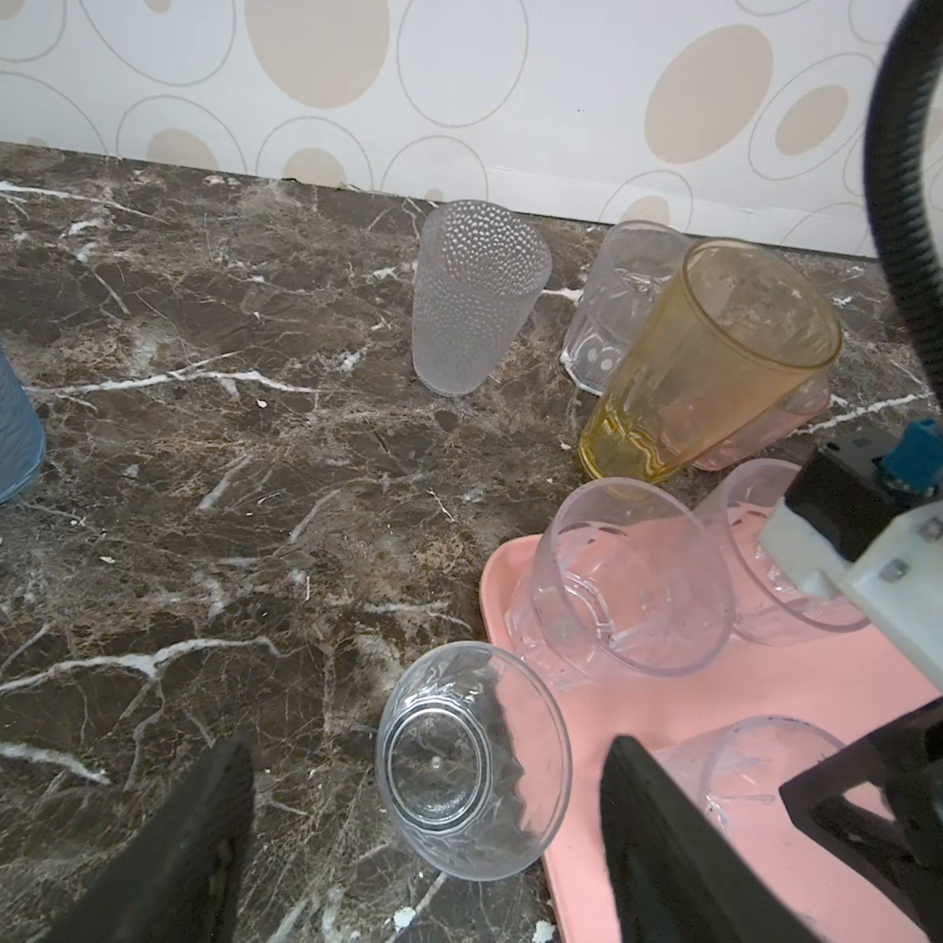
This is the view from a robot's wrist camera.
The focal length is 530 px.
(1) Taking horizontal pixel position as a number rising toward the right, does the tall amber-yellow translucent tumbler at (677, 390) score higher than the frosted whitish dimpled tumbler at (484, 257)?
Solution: yes
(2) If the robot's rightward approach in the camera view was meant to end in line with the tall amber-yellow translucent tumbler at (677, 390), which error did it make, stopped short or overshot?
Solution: stopped short
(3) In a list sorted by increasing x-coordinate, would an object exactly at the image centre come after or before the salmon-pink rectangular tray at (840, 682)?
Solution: before
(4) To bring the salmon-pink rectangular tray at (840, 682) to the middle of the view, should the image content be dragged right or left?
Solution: left
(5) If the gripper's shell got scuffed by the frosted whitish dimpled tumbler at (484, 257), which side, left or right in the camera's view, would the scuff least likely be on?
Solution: left
